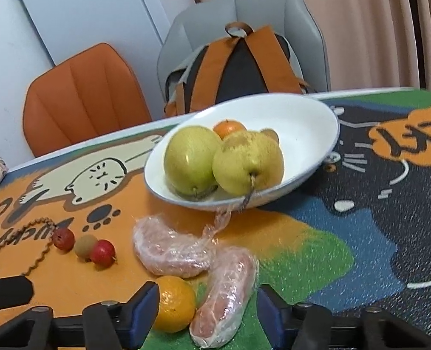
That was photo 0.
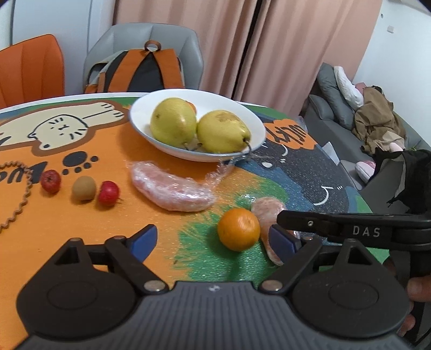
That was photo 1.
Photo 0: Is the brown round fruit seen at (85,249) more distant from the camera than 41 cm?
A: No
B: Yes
A: No
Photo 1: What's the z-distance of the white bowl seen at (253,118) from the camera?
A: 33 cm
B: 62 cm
A: 33 cm
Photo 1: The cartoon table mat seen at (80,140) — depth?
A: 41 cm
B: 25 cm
B: 25 cm
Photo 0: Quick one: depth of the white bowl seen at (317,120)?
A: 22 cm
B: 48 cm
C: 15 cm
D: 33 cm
D: 33 cm
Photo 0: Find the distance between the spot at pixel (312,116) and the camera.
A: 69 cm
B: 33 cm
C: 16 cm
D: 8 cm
B: 33 cm
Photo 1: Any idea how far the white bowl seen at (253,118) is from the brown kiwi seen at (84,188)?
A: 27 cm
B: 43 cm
A: 27 cm
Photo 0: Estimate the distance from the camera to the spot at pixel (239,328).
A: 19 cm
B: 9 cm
A: 19 cm
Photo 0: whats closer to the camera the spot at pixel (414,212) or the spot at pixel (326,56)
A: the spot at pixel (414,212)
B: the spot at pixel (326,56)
A: the spot at pixel (414,212)
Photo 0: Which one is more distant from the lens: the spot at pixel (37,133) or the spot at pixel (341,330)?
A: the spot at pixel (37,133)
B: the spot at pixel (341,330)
A: the spot at pixel (37,133)
